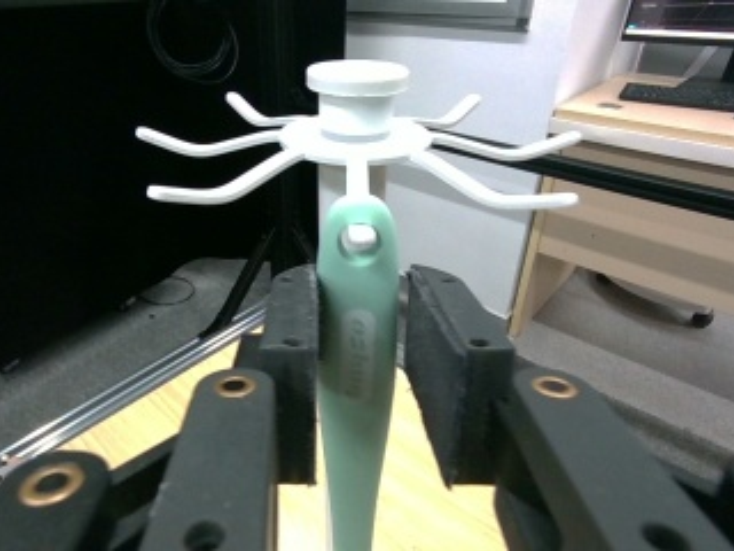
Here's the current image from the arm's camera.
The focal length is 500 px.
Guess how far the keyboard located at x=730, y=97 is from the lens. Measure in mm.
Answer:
The camera is 1355 millimeters from the keyboard located at x=730, y=97.
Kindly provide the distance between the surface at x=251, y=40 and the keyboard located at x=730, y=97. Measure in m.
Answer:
Just about 1.317 meters.
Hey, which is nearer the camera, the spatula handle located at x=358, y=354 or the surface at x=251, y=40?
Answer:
The spatula handle located at x=358, y=354 is the nearer one.
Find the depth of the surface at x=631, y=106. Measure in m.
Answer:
Around 1.337 meters.
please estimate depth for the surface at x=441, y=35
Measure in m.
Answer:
About 1.429 meters from the camera.
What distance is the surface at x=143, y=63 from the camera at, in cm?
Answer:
Somewhere near 138.0 centimeters.
